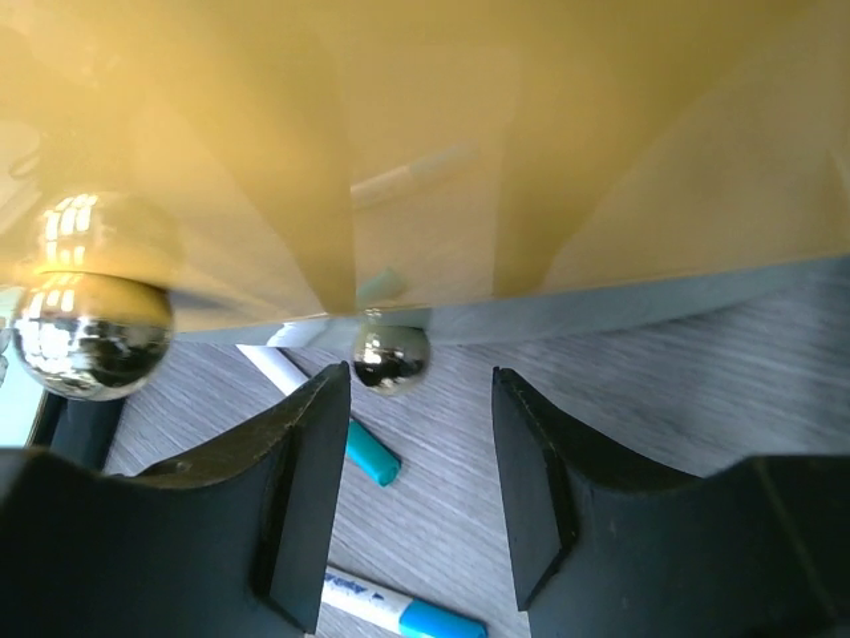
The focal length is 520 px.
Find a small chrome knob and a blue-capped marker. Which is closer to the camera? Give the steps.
Small chrome knob: at (93, 332), depth ≈ 9.5 cm
Blue-capped marker: at (408, 617), depth ≈ 18.8 cm
Compare the depths: 9.5 < 18.8
Answer: small chrome knob
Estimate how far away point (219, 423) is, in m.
0.279
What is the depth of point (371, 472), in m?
0.206
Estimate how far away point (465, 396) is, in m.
0.197
